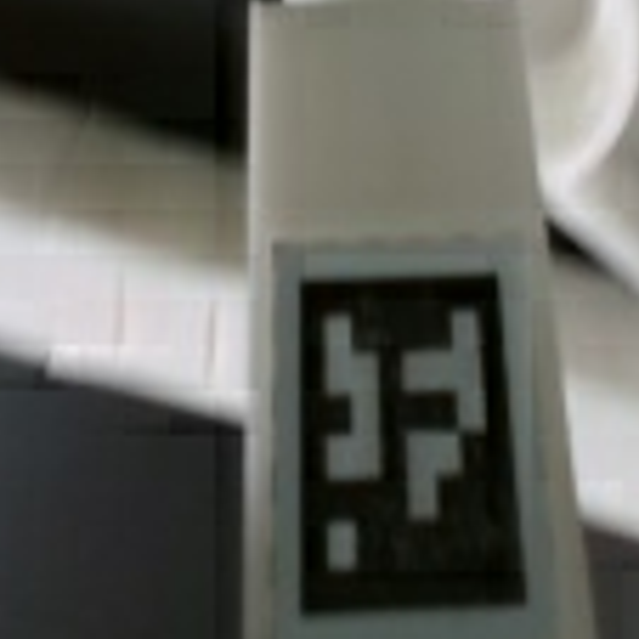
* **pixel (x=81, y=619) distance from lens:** 27 centimetres
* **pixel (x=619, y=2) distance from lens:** 17 centimetres
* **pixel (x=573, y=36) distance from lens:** 19 centimetres
